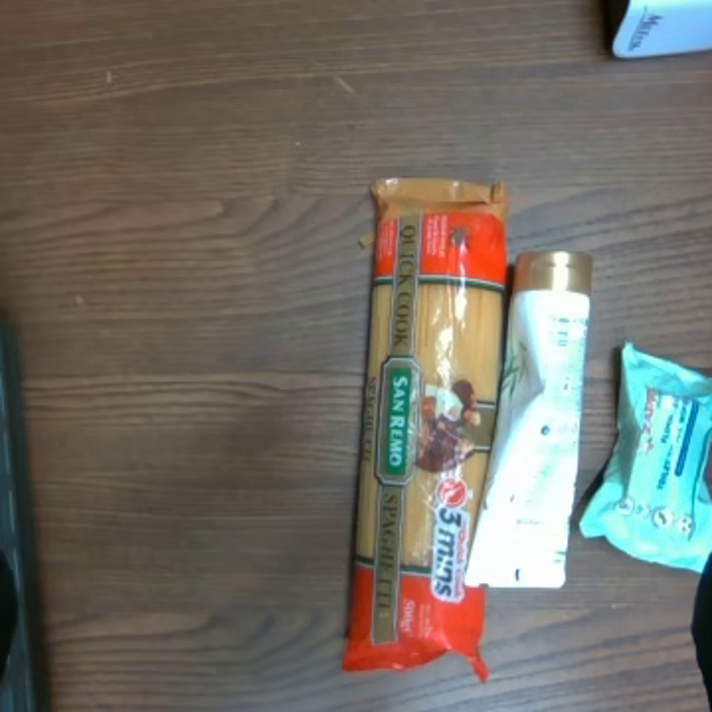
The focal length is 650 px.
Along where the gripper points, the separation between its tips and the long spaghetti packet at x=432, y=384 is 283 millimetres.
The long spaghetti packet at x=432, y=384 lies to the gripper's right.
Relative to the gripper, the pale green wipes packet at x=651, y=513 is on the right.
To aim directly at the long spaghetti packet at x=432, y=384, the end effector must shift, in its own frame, down.
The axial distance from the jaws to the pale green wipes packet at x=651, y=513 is 243 millimetres.
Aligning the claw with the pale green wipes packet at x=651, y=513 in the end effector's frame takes 190 millimetres to the right and 188 millimetres down.
